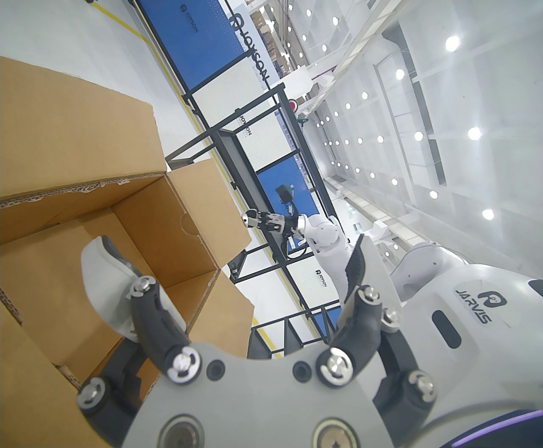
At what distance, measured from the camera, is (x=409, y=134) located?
14.897 feet

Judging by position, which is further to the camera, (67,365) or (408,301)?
(408,301)

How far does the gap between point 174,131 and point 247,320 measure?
228.7 cm

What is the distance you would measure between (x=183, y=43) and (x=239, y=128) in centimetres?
235.0

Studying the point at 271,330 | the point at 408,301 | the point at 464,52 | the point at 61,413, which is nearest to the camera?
the point at 61,413

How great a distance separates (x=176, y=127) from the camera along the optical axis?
2.217 meters

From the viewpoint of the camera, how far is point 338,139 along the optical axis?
6.440 metres

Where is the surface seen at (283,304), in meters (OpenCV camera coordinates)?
(0.350, 1.128, 2.967)

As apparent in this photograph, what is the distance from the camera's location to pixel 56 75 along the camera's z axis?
18.8cm

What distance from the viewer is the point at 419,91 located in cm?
395.2

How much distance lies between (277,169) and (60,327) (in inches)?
116.72

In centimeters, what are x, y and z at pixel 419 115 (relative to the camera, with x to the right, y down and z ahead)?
(345.6, -241.9, 417.1)

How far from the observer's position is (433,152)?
14.176 feet

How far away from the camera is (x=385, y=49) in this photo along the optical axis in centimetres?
400.3

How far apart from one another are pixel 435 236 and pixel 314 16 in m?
6.103

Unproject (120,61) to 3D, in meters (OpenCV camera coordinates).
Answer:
(-1.277, -1.521, 1.730)

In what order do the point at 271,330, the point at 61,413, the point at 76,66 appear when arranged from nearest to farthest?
the point at 61,413 < the point at 76,66 < the point at 271,330

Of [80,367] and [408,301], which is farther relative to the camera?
[408,301]

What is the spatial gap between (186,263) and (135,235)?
0.124m

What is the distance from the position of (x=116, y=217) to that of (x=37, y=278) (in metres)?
0.187

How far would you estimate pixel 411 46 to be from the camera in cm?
359.4

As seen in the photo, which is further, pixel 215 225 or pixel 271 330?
pixel 271 330

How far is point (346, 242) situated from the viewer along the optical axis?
0.647 meters
